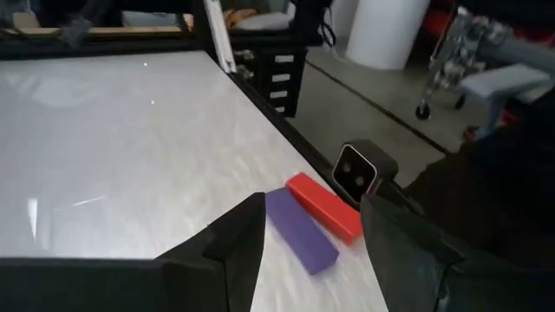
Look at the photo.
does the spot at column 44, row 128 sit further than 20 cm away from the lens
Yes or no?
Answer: yes
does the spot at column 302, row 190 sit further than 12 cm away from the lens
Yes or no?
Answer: yes
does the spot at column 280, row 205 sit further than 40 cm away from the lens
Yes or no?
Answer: no
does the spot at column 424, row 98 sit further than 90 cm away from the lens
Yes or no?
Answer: yes
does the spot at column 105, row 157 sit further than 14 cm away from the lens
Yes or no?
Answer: yes
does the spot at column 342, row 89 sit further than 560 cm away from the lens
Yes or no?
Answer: no
